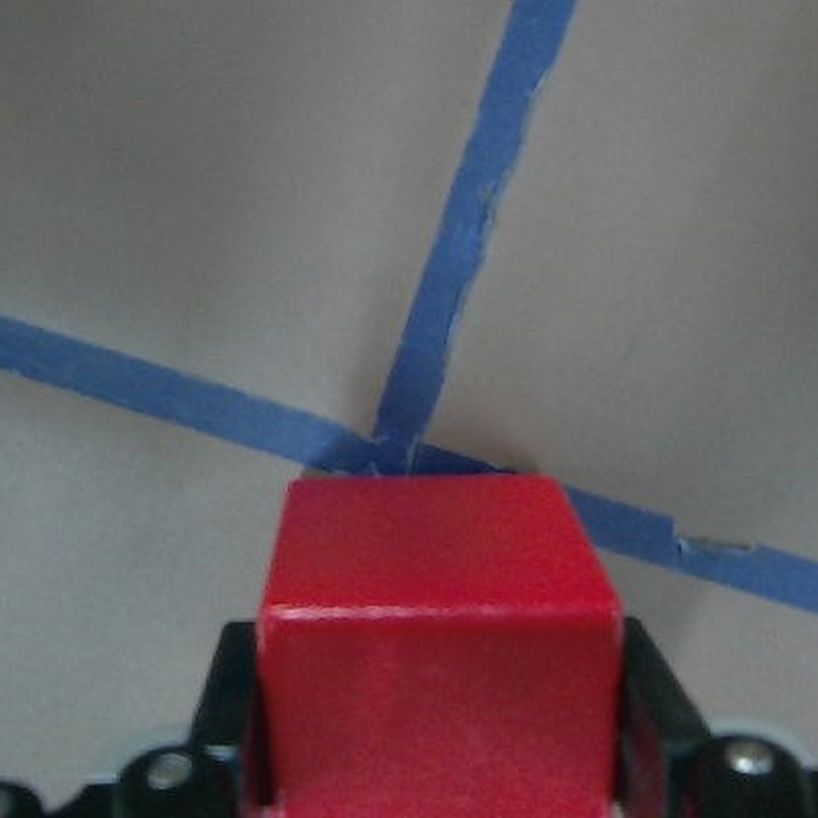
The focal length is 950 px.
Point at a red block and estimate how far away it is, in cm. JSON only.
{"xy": [443, 612], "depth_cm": 12.9}
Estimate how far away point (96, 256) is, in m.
0.170
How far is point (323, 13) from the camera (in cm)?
15.9
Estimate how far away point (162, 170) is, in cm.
16.6
